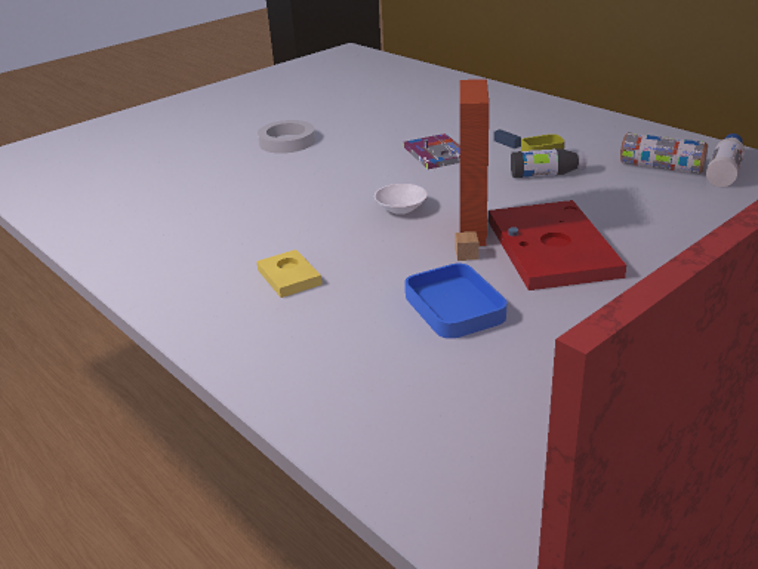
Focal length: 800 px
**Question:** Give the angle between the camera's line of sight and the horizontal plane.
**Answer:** ~32 degrees

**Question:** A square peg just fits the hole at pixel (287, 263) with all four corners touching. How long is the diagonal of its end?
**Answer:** ~31 millimeters

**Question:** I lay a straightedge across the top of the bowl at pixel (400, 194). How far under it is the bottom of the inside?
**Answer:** ~24 millimeters

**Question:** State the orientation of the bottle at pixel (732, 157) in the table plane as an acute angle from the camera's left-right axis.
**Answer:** ~63 degrees

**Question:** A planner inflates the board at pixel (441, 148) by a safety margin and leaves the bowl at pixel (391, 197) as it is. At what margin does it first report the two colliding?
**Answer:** ~117 millimeters

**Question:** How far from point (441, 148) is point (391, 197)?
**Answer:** ~211 millimeters

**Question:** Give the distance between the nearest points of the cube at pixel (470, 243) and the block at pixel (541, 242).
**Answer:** ~39 millimeters

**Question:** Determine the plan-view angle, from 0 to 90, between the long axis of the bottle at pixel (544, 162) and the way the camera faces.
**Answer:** ~90 degrees

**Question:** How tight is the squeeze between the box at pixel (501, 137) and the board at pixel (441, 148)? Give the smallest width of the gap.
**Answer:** ~75 millimeters

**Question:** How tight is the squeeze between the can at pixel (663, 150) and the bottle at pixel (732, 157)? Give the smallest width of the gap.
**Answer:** ~9 millimeters

